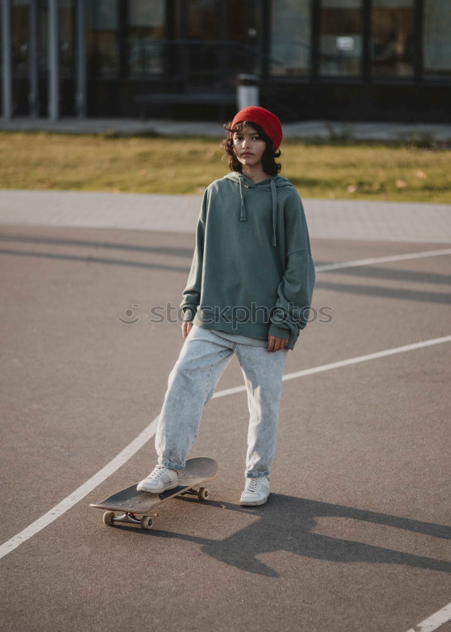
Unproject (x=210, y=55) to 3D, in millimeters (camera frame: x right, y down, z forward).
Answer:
(-422, -7411, 49026)

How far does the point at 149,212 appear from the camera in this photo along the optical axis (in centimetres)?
2747

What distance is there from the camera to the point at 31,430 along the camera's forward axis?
36.9ft

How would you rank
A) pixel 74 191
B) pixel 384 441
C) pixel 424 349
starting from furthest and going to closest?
pixel 74 191
pixel 424 349
pixel 384 441

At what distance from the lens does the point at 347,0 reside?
47644 mm

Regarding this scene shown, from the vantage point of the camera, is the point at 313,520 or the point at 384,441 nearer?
the point at 313,520

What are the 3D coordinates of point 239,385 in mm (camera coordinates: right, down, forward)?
(108, 528, 13154)

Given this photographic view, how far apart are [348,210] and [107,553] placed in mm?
20114

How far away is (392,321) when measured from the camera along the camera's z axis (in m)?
16.3

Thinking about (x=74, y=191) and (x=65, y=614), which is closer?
(x=65, y=614)

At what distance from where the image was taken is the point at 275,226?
8573mm

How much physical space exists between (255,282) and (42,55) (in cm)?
4545

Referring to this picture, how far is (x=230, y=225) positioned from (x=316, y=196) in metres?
21.9

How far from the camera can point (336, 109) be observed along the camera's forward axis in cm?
4873

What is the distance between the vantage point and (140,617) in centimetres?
713

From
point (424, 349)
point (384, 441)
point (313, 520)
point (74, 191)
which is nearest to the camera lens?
point (313, 520)

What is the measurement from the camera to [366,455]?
1046cm

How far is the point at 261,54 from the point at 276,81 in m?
0.93

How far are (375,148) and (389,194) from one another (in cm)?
672

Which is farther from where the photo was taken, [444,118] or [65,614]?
[444,118]

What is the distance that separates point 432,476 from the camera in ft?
32.4

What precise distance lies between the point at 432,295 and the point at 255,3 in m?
32.3

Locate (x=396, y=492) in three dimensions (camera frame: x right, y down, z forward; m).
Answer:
(0.94, 0.97, 9.51)
